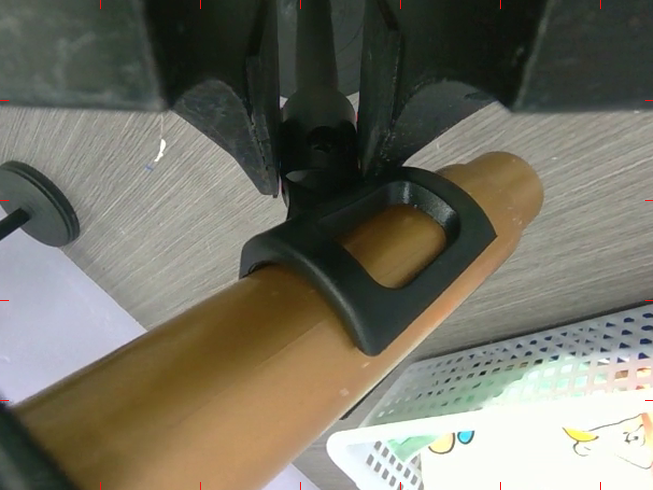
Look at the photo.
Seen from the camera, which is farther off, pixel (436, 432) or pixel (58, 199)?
pixel (58, 199)

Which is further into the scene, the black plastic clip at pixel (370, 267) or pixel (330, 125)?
pixel (330, 125)

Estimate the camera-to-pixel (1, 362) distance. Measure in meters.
0.528

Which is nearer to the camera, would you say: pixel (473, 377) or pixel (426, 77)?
pixel (426, 77)

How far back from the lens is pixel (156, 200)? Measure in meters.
0.436

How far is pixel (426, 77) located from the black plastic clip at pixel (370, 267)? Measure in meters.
0.047

